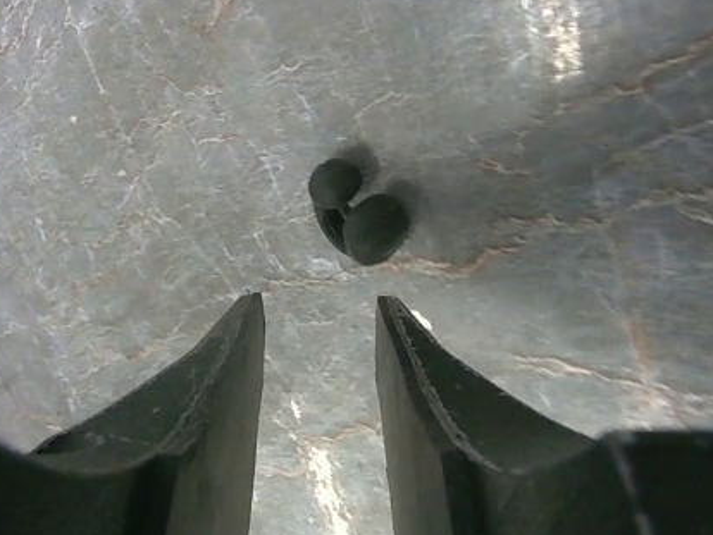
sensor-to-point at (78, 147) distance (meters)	0.23
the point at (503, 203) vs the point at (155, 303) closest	point at (503, 203)
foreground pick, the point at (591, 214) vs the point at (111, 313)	point at (591, 214)
